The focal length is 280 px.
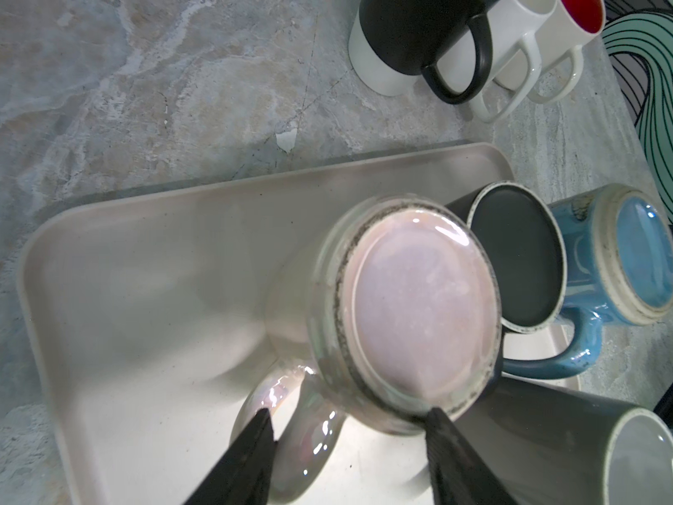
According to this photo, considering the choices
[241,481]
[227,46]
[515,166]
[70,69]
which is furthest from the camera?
[515,166]

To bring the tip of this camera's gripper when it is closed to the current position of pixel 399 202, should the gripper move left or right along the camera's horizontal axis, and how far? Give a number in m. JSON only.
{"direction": "right", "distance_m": 0.021}

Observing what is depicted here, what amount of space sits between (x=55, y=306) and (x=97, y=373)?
0.040 meters

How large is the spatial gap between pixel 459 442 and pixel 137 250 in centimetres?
18.9

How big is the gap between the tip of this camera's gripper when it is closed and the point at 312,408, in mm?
22

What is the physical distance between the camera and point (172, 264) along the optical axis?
18.0 cm

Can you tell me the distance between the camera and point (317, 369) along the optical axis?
10.8 centimetres

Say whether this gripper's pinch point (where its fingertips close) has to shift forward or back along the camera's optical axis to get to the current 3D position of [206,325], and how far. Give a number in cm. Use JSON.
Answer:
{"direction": "forward", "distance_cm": 8.6}

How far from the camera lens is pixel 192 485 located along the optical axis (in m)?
0.163

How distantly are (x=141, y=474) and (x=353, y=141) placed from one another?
25.4cm

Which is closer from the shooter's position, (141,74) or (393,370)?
(393,370)

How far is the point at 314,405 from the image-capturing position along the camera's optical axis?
0.110m

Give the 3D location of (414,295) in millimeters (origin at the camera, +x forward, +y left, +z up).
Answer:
(109, -30, -16)

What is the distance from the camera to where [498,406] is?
187 mm

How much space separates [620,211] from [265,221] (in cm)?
22.7

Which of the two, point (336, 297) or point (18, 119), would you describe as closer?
point (336, 297)

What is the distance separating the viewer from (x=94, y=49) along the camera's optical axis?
193 millimetres

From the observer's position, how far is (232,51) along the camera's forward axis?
0.225m

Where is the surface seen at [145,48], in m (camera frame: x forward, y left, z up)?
(0.204, 0.131, 0.131)

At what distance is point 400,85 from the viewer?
26.0 centimetres

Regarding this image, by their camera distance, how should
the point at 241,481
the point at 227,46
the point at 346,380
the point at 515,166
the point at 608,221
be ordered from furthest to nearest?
1. the point at 515,166
2. the point at 227,46
3. the point at 608,221
4. the point at 346,380
5. the point at 241,481

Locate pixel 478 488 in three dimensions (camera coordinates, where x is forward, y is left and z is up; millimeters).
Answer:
(59, -31, -48)

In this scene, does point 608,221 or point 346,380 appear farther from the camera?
point 608,221

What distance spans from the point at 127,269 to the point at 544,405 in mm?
260

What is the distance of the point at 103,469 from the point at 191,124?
0.651ft

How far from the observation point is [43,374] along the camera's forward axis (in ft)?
0.495

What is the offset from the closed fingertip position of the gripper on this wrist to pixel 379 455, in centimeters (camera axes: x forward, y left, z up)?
(11.1, -2.7, -8.9)
